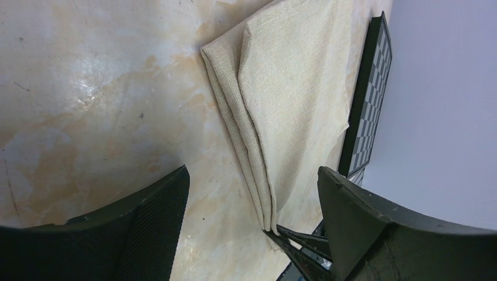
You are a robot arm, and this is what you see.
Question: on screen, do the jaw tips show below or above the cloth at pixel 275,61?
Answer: below

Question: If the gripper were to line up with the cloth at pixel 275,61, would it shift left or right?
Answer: right

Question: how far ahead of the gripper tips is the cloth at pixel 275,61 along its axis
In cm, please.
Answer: 9.7 centimetres

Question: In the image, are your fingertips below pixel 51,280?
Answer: no

